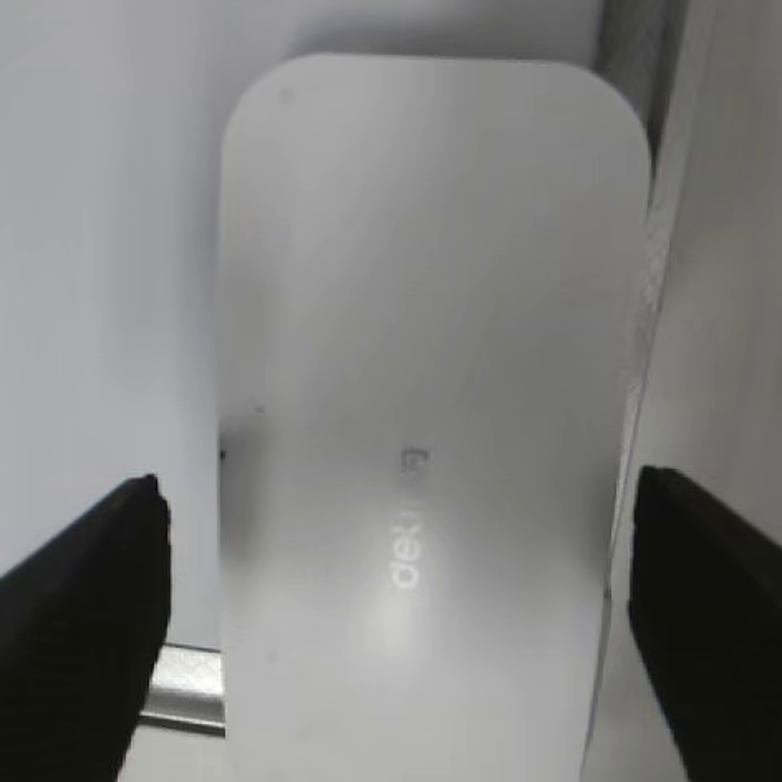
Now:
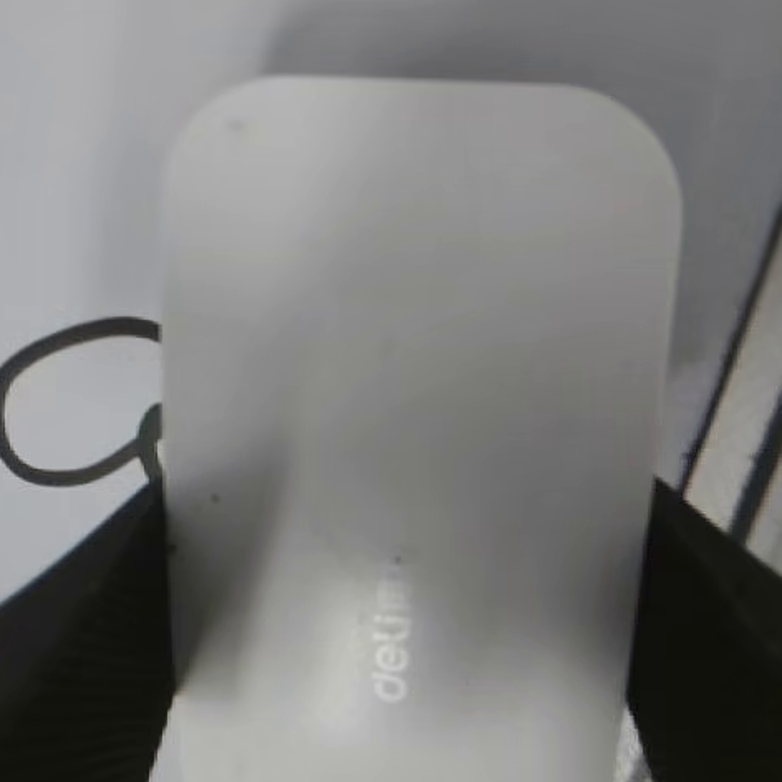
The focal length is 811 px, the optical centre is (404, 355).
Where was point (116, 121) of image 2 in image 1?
out of view
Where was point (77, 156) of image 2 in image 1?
out of view
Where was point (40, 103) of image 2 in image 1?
out of view
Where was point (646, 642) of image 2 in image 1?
on the gripper
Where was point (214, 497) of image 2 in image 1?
moved
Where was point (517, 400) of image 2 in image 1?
out of view
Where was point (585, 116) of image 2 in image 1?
moved
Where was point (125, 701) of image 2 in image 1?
on the gripper
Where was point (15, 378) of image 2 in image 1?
out of view
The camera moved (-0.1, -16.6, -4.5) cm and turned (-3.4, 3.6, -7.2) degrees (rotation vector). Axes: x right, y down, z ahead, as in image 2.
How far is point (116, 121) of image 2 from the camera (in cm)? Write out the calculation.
In image 1: out of view, so can't triangulate
Estimated depth ≈ 13.6 cm
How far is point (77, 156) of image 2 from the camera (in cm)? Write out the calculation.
In image 1: out of view, so can't triangulate
Estimated depth ≈ 13.8 cm
